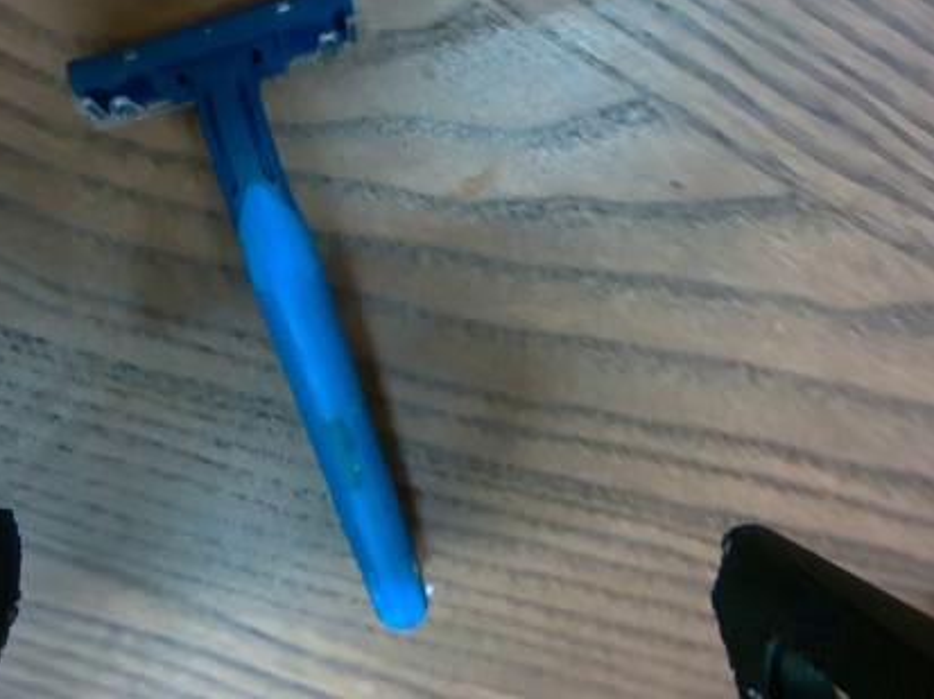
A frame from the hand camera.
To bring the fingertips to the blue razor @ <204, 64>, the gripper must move 2.1cm left, 5.6cm up and 3.4cm forward.
